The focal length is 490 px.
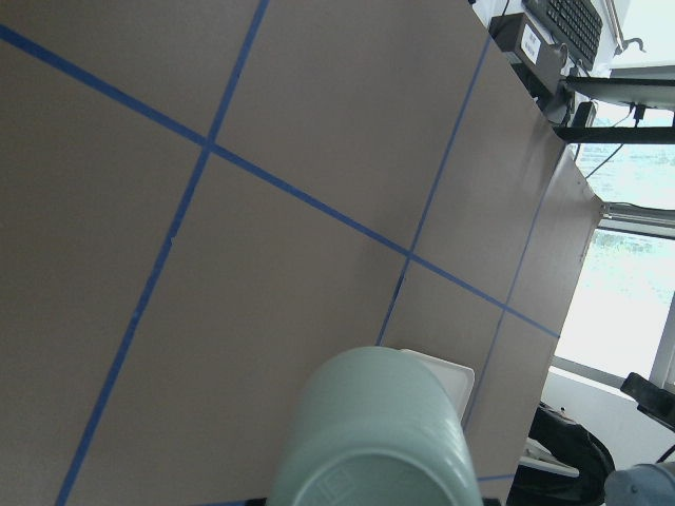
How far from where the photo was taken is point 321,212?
626 mm

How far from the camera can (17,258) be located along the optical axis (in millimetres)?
400

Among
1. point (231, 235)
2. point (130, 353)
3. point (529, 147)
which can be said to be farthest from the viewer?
point (529, 147)

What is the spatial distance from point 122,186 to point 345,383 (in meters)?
0.380

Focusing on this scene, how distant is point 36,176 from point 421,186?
1.729 feet

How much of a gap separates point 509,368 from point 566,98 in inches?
26.52

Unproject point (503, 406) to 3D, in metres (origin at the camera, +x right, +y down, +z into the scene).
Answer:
(0.398, 0.363, 1.173)

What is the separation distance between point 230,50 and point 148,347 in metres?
0.312

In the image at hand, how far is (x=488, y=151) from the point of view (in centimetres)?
88.5

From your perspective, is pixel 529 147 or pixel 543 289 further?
pixel 543 289

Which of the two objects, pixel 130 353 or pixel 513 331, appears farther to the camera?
pixel 513 331

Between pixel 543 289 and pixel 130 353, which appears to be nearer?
pixel 130 353

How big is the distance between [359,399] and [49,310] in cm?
39.1

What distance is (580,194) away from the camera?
1.244 m

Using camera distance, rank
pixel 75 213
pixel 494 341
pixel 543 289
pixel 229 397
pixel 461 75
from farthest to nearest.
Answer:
pixel 543 289, pixel 494 341, pixel 461 75, pixel 229 397, pixel 75 213

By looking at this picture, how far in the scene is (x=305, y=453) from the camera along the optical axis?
0.121 meters

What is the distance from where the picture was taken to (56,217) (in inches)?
16.29

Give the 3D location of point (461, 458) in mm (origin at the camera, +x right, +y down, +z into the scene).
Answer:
(31, 51, 122)

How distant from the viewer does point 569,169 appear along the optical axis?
3.798ft

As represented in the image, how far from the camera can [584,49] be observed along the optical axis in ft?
4.294

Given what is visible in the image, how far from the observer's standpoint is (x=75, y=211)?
42.3 centimetres

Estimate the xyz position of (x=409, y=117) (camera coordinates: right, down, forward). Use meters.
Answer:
(0.105, -0.200, 0.711)

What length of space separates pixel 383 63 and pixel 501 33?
1.555 feet
